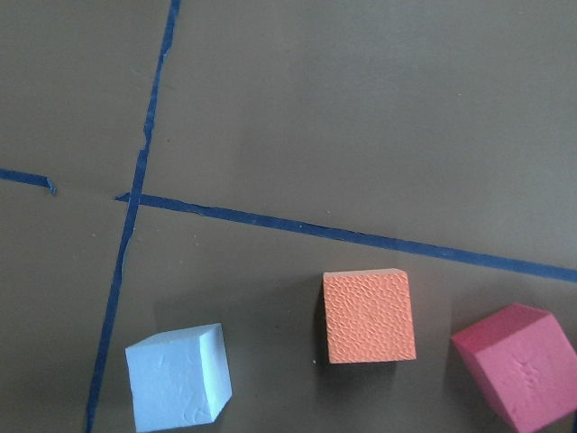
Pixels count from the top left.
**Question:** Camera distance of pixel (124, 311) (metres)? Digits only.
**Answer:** 0.374

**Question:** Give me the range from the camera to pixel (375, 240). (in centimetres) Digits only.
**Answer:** 35.5

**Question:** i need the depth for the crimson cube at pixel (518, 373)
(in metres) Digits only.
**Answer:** 0.280

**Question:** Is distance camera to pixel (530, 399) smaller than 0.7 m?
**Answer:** Yes.

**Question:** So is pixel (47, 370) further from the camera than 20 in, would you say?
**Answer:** No.

